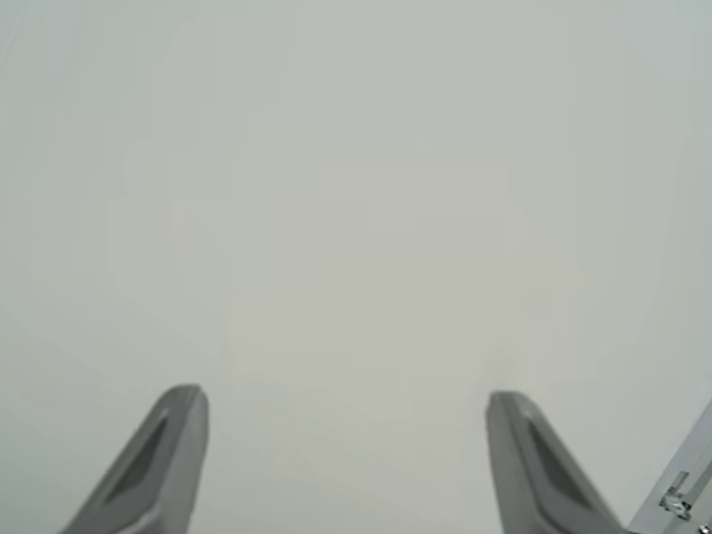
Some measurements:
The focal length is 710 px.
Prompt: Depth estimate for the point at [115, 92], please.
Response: 43 centimeters

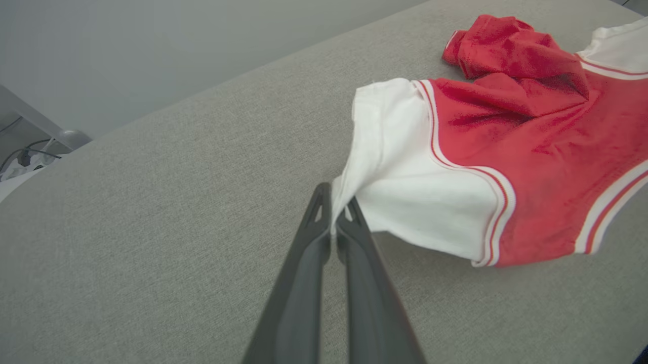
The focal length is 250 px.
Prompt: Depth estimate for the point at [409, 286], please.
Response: 20 centimeters

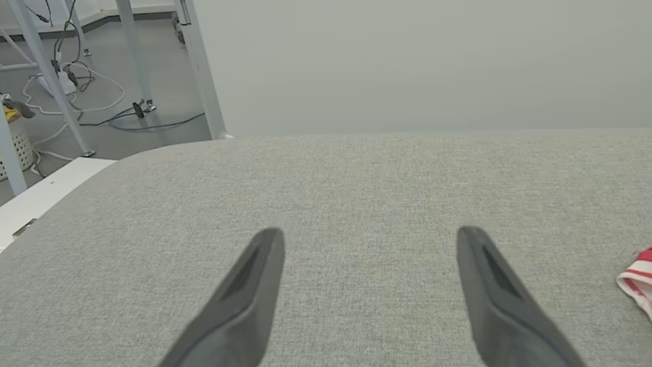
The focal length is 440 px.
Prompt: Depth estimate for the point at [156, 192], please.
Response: 39 centimeters

